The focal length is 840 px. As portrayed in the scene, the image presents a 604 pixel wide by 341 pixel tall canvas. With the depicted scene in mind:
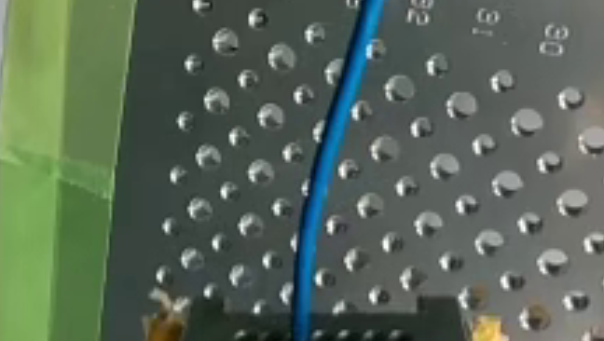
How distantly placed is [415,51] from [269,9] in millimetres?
49

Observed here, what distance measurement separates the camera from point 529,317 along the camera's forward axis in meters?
0.27

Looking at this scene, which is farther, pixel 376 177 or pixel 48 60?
pixel 48 60

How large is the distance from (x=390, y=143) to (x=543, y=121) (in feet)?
0.16

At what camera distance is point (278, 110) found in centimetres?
28.2

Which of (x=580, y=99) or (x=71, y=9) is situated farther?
(x=71, y=9)

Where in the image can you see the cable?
(336, 124)

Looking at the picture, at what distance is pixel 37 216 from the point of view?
324 mm

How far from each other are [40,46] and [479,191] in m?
0.16

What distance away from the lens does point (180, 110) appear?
292 mm

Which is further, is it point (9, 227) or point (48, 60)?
point (9, 227)

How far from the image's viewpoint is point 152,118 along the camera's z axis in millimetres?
297

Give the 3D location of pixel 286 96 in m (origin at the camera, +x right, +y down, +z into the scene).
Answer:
(-0.005, -0.024, 0.278)

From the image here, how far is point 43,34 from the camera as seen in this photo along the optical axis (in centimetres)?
30.3

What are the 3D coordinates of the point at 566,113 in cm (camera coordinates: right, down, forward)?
(7.8, -1.7, 24.9)

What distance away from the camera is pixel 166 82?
11.48 inches

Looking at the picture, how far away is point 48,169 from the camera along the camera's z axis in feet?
1.04

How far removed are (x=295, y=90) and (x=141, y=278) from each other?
9.7 centimetres
